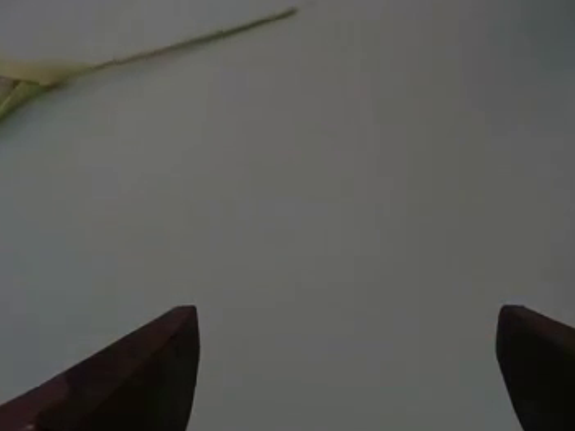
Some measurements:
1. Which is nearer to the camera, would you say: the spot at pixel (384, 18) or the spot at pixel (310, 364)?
the spot at pixel (310, 364)
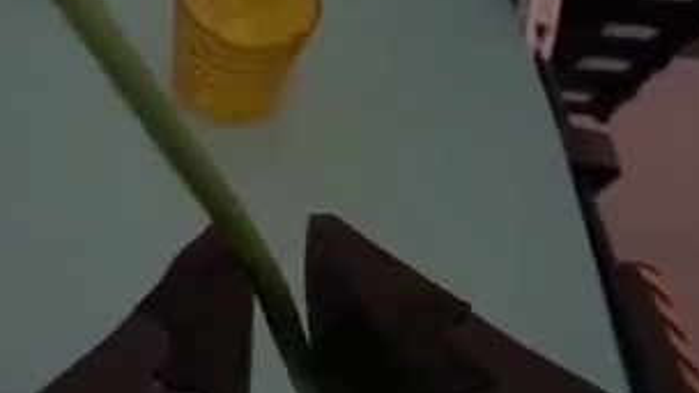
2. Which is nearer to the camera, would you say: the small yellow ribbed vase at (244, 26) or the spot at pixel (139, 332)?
the spot at pixel (139, 332)
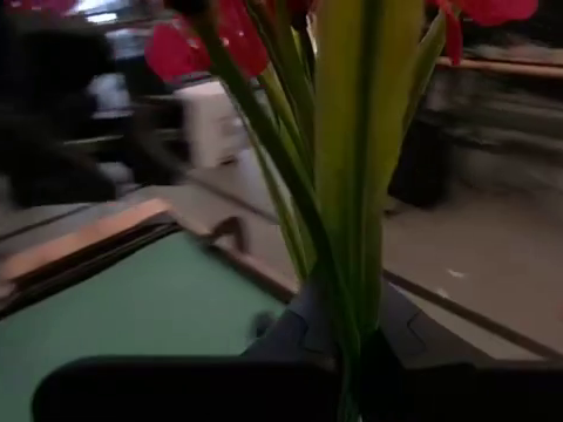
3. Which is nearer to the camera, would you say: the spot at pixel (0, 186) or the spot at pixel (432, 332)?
the spot at pixel (432, 332)
